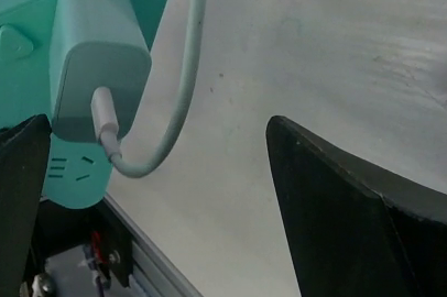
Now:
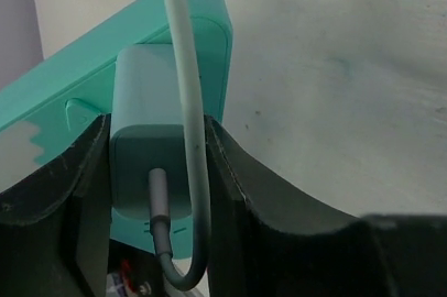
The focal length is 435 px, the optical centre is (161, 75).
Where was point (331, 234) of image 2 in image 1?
on the gripper
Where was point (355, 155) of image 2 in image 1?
[304, 108]
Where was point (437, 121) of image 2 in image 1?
[374, 70]
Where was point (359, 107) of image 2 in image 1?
[309, 62]
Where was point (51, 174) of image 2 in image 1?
on the gripper
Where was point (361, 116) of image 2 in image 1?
[311, 70]
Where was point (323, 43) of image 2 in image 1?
[279, 4]
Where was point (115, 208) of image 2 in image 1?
on the gripper
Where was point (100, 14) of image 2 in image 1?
out of view
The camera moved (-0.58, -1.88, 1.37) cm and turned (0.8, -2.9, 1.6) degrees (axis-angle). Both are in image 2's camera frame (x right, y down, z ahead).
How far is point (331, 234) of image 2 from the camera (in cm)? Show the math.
In image 1: it moves with the camera, so can't triangulate
Depth: about 3.3 cm
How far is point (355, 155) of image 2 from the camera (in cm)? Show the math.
In image 1: (304, 108)
Lens distortion: small
With the camera's turn undone = (304, 108) rotated by (-0.8, 2.9, -1.6) degrees = (330, 110)
Parallax in y = 110 - 155 = -45 px
Pixels from centre = 110 - 75 = 35 px
Depth = (focal length * move down - pixels from centre * move ahead) / parallax = (435 * (-1.88) - 35 * 1.37) / (-45) = (-817.8 - 47.95) / (-45) = -865.75 / (-45) = 19.2 cm
